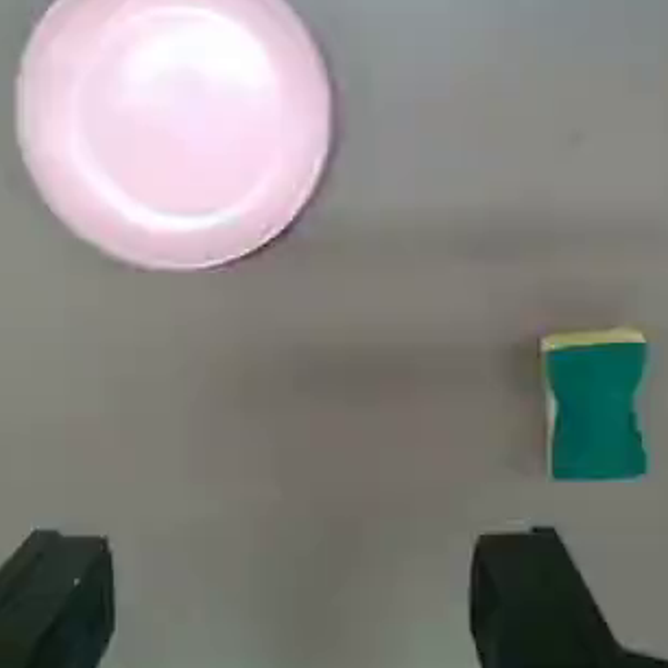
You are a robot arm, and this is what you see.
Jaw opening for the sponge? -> roughly 2.4 inches
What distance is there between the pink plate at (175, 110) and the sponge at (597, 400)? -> roughly 13.6 inches
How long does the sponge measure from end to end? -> roughly 4.1 inches
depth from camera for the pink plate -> roughly 22.0 inches
